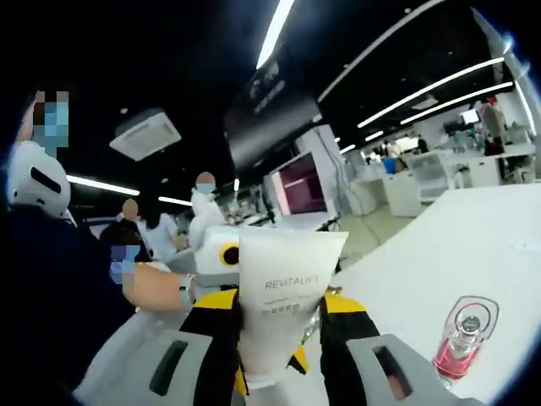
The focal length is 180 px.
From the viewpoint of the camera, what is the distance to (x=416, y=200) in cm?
200.9

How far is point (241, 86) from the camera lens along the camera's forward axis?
2.036 m

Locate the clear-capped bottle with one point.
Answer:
[464, 334]

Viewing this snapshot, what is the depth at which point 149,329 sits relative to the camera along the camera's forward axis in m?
0.185

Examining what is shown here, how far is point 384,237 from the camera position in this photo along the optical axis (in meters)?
2.140

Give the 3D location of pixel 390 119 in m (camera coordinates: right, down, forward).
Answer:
(2.789, -2.353, 3.543)

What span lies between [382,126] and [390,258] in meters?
4.634

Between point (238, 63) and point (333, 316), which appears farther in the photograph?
point (238, 63)

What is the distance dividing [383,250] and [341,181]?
11.457 feet

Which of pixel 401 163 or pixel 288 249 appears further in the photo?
pixel 401 163

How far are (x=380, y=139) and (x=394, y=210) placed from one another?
2410 mm

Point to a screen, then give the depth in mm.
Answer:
[299,184], 697 mm

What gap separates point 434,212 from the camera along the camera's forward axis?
1.779 ft

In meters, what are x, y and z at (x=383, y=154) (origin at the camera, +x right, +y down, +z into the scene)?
(2.536, -1.418, 3.788)

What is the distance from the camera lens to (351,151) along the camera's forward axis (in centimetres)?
416.1

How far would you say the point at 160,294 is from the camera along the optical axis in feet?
0.741

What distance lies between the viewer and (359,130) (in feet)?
13.216

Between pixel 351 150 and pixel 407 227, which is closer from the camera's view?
pixel 407 227

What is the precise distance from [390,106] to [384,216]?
9.595ft
